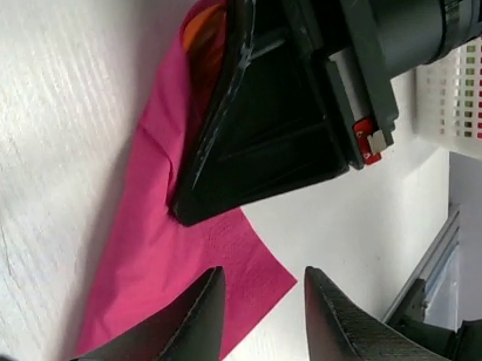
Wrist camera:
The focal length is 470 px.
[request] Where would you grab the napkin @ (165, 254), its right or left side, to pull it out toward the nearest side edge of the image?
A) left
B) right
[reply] A
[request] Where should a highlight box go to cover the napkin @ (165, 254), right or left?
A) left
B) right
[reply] A
